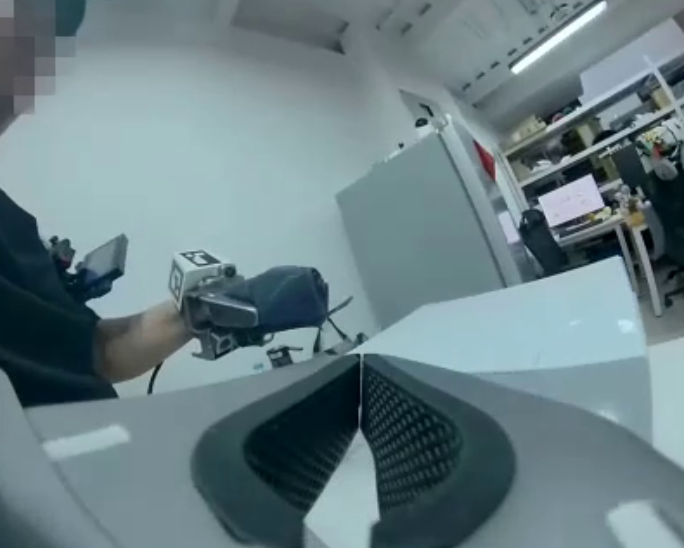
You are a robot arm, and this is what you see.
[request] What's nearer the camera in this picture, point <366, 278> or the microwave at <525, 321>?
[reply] microwave at <525, 321>
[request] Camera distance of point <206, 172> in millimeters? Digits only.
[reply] 932
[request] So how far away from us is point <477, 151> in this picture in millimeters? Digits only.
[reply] 797
